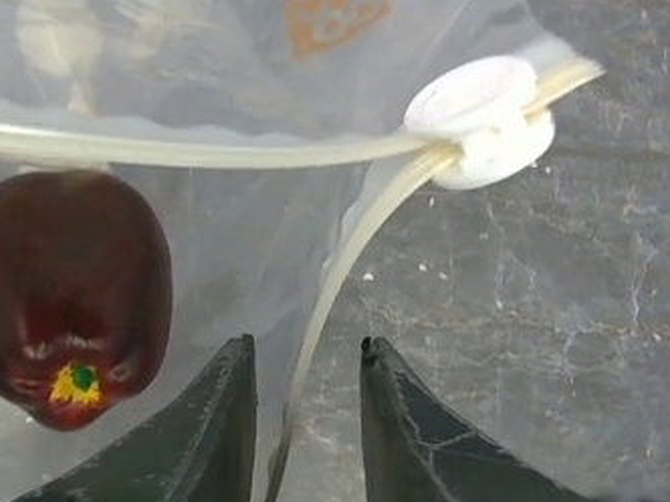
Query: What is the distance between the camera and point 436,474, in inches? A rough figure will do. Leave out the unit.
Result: 3
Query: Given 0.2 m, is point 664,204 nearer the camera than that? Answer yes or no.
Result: No
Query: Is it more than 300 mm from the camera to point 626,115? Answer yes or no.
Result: Yes
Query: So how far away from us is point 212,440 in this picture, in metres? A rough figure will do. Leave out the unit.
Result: 0.10
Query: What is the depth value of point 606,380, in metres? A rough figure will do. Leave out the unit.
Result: 0.38
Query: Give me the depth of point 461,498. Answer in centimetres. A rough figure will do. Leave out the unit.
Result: 8
